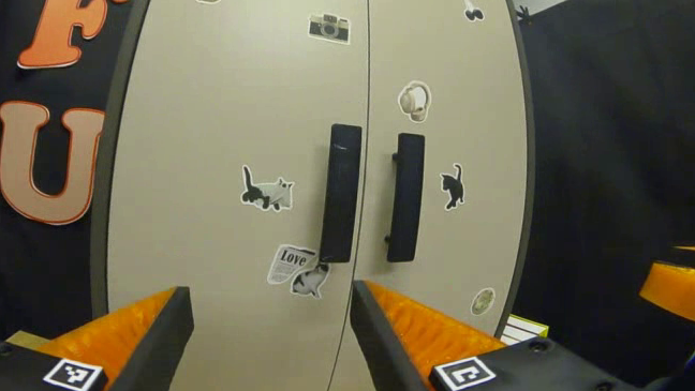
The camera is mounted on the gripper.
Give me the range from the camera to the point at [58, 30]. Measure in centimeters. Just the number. 52.9
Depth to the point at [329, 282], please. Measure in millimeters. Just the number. 362
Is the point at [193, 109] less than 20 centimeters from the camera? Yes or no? No.
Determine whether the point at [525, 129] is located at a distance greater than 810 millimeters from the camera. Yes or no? No.
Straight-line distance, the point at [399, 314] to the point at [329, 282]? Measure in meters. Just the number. 0.240
